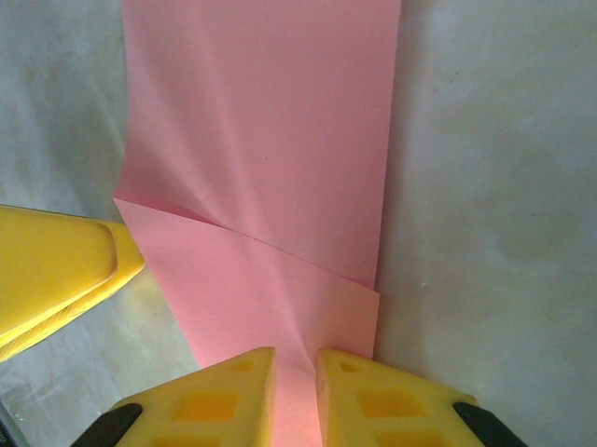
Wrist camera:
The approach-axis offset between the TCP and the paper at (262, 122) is 3 cm.
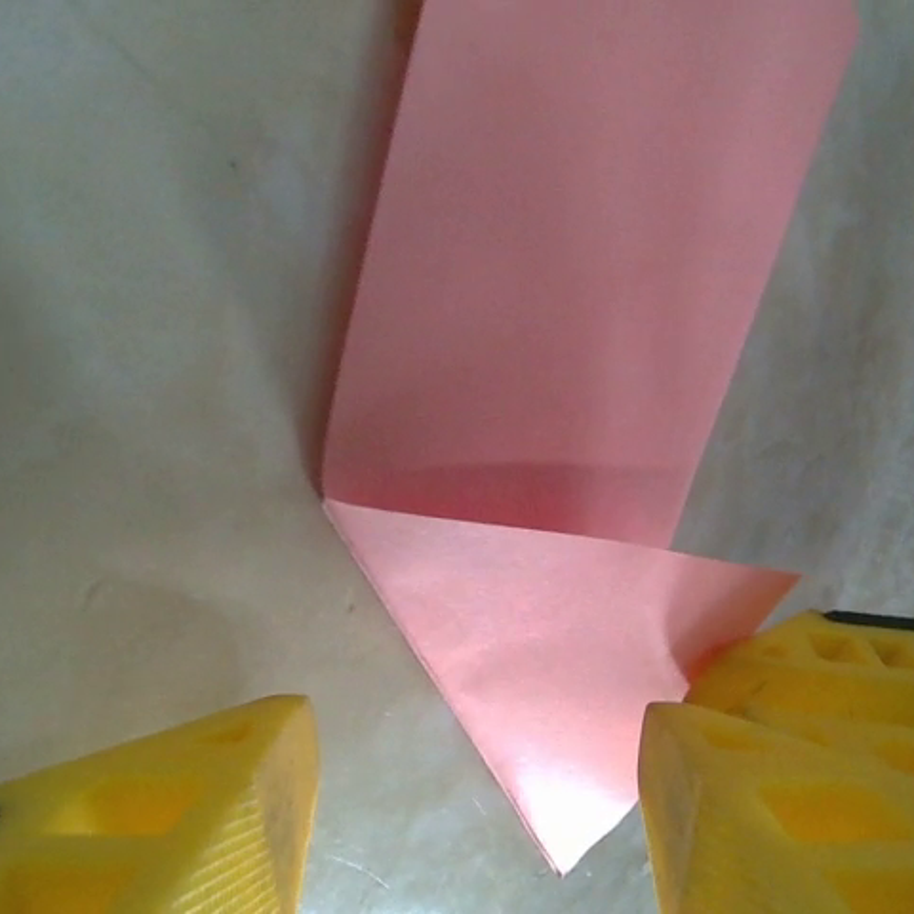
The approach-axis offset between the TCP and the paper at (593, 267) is 6 cm.
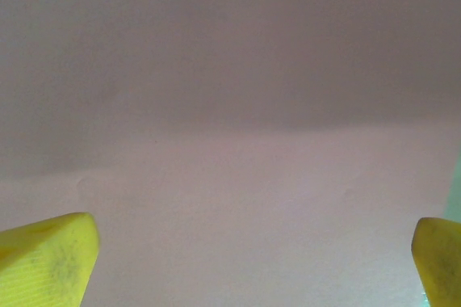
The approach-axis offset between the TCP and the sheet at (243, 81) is 4 cm.
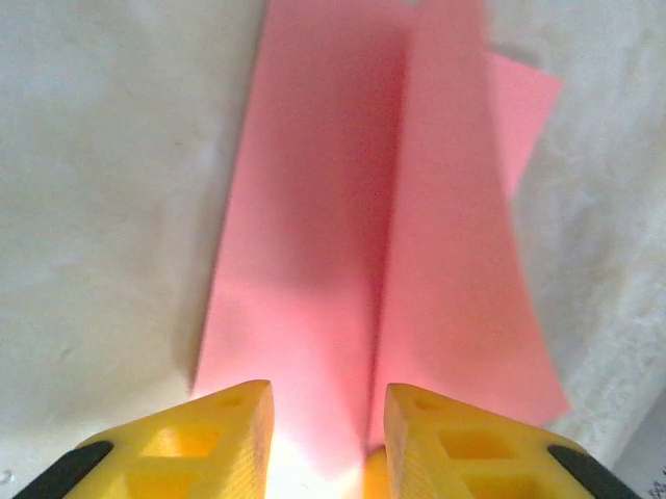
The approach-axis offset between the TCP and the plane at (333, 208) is 3 cm.
